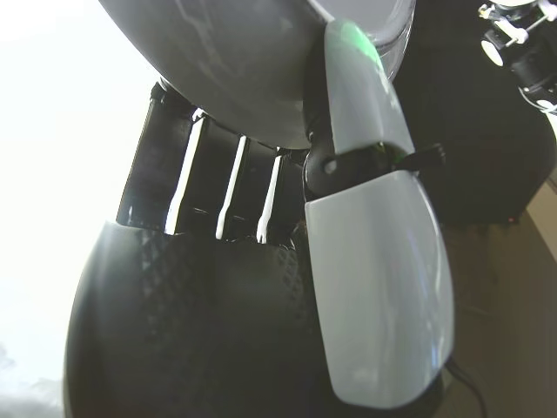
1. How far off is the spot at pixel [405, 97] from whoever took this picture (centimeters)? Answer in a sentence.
In this image, the depth of the spot at pixel [405, 97] is roughly 89.6 centimeters.
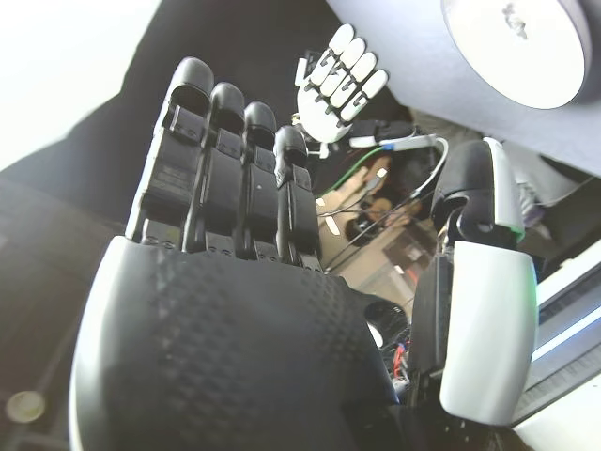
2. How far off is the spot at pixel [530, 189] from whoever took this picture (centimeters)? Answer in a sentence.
In this image, the depth of the spot at pixel [530, 189] is roughly 101.1 centimeters.
